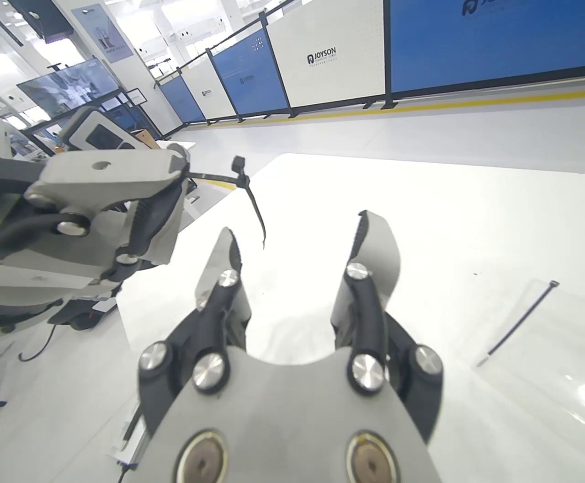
How much further from the camera does the flat white table at (434, 206) appear to be than the spot at pixel (224, 337) (centimetres)? Return JSON. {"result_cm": 26.4}
Give the depth of the spot at pixel (350, 212) relative to the camera. Use centimetres. Return JSON. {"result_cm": 38.2}
So how far is the spot at pixel (471, 82) from the flat white table at (434, 206) (centimetres)? Return JSON. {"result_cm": 221.1}
